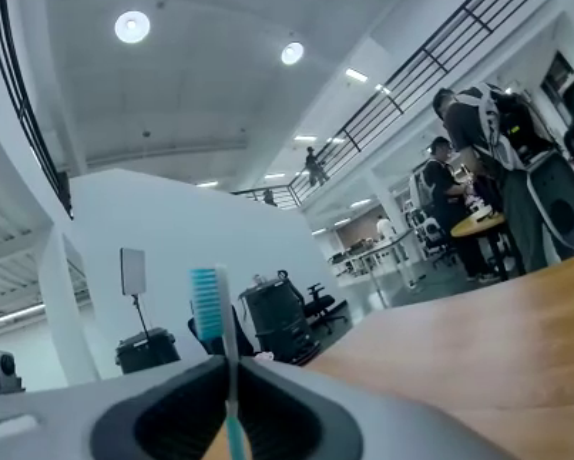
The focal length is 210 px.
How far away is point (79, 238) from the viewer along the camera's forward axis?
1.93m

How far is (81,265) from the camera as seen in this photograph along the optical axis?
1971mm

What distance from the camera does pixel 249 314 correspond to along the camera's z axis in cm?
253.2

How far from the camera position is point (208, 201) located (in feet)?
10.85

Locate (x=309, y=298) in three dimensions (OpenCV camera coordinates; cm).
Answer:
(41.5, 115.8, 361.9)

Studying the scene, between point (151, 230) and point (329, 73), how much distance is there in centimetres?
568.4

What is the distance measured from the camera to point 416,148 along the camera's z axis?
515.3cm

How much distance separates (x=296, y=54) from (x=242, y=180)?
5.60 metres

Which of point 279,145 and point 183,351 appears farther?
point 279,145

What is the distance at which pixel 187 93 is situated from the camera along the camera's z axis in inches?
182.69

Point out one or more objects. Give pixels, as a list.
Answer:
- toothbrush (212,305)

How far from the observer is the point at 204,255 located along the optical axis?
2842 millimetres

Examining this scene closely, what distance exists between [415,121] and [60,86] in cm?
687.6

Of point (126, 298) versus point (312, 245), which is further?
point (312, 245)

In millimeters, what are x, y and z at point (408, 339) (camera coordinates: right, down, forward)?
(357, 298, 553)

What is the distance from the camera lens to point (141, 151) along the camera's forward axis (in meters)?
5.31

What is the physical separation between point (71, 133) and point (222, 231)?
4.02 metres

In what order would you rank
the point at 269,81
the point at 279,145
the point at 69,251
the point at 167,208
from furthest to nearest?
the point at 279,145 → the point at 269,81 → the point at 167,208 → the point at 69,251
